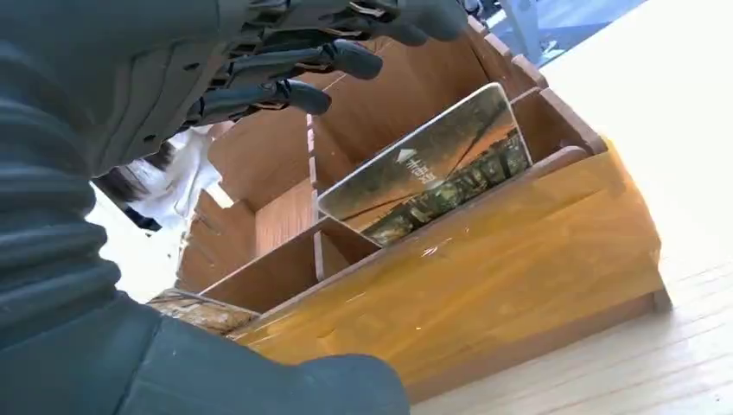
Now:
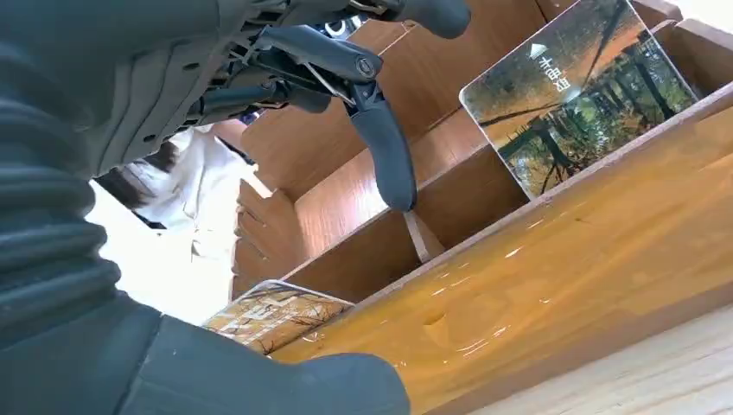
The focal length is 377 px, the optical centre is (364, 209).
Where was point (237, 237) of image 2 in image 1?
[187, 244]
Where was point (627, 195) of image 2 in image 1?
[483, 237]
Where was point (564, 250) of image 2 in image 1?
[433, 280]
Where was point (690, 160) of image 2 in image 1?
[532, 211]
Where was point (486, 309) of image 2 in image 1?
[371, 328]
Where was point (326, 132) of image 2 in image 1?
[286, 150]
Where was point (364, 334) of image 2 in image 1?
[266, 342]
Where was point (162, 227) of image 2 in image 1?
[154, 225]
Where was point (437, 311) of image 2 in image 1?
[329, 326]
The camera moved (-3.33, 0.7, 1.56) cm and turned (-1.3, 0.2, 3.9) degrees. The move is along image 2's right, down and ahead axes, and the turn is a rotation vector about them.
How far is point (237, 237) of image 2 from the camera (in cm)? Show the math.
Match in image 1: (187, 244)
Lens distortion: small
With the camera's turn undone = (187, 244) rotated by (1.3, -0.2, -3.9) degrees = (188, 247)
Parallax in x = 188 - 237 = -49 px
Pixels from centre = 188 - 364 = -176 px
Depth = (focal length * move right - pixels from centre * move ahead) / parallax = (377 * (-3.33) - (-176) * 1.56) / (-49) = (-1255.41 - (-274.56)) / (-49) = -980.85 / (-49) = 20.0 cm
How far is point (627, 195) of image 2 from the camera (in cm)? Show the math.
Match in image 1: (483, 237)
Lens distortion: small
With the camera's turn undone = (483, 237) rotated by (1.3, -0.2, -3.9) degrees = (483, 220)
Parallax in x = 483 - 627 = -144 px
Pixels from centre = 483 - 364 = 119 px
Depth = (focal length * move right - pixels from centre * move ahead) / parallax = (377 * (-3.33) - 119 * 1.56) / (-144) = (-1255.41 - 185.64) / (-144) = -1441.05 / (-144) = 10.0 cm
